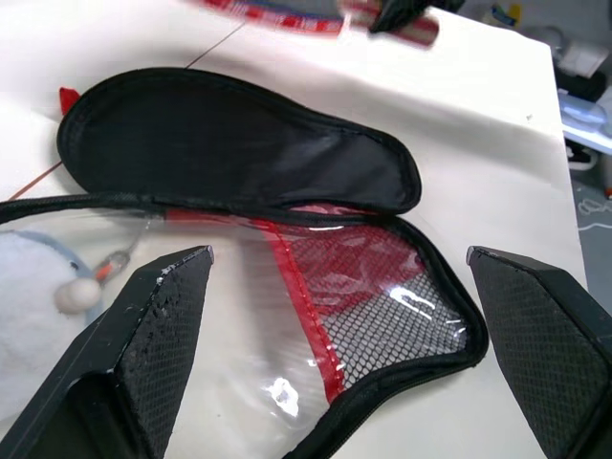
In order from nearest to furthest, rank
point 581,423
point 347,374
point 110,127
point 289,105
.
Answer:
point 581,423 < point 347,374 < point 110,127 < point 289,105

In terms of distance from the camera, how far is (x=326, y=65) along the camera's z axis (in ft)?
1.363

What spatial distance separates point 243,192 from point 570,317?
22.3cm

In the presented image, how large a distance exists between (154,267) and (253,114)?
0.269 metres

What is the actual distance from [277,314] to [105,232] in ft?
0.385

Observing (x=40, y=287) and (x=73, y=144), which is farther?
(x=73, y=144)

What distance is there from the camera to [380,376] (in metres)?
0.178

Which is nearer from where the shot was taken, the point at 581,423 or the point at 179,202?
the point at 581,423

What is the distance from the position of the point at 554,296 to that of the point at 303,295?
0.148 metres

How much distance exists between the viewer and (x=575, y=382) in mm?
62

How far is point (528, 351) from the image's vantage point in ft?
0.247

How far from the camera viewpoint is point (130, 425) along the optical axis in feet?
0.198

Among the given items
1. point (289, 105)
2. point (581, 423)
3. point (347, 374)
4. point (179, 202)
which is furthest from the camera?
point (289, 105)

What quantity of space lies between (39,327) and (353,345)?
14.6 centimetres

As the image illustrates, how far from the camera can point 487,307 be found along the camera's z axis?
0.094 metres

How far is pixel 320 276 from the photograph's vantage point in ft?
0.747

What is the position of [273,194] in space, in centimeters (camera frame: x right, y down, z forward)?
(-2.2, -2.6, 26.8)

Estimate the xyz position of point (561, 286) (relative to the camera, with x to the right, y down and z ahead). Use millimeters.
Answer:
(48, 10, 70)

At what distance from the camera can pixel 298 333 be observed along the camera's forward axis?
21.8 centimetres

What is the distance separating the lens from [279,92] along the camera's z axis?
369mm

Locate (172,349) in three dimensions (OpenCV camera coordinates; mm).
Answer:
(-26, 24, 75)

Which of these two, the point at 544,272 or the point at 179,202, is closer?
the point at 544,272

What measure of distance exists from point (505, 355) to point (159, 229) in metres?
0.211
